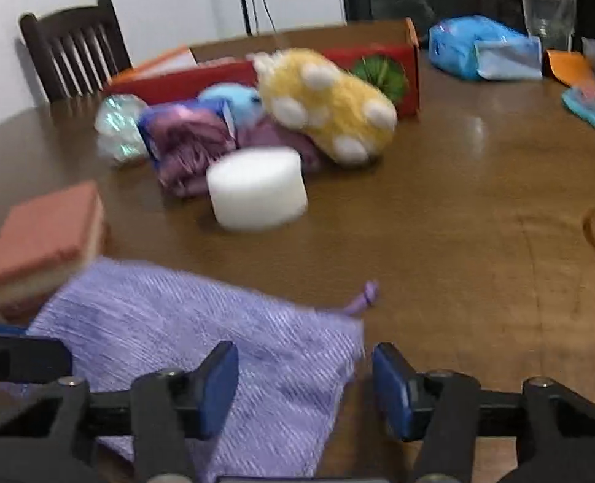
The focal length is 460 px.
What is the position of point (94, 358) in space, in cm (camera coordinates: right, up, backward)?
(-7.8, -4.5, -16.0)

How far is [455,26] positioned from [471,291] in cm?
47.2

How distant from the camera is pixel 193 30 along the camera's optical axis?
1774 mm

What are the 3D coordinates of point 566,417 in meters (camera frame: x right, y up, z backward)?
(0.054, -0.036, -0.076)

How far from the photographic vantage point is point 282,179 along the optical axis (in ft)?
0.872

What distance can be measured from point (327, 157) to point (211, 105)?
9.8 cm

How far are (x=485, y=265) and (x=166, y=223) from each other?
0.668 feet

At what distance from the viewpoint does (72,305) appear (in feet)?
0.540

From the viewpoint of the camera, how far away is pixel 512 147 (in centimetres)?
32.6

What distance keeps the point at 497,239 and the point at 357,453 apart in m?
0.144

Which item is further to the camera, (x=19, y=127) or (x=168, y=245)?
(x=19, y=127)

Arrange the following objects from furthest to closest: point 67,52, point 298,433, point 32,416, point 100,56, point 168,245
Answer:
point 100,56
point 67,52
point 168,245
point 298,433
point 32,416

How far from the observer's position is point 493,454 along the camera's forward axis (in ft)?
0.421

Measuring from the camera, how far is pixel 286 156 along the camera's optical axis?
0.924 ft

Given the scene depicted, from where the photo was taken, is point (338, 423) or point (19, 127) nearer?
point (338, 423)

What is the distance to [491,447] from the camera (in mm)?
130

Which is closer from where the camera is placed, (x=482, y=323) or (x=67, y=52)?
(x=482, y=323)

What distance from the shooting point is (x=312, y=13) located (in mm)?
1859

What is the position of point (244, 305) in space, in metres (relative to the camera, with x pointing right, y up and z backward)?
(-0.021, -0.025, -0.180)

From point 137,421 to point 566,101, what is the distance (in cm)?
46.9

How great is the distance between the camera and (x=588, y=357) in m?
0.152

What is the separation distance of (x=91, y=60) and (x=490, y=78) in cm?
109.1

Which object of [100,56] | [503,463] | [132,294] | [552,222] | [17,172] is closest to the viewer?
[503,463]
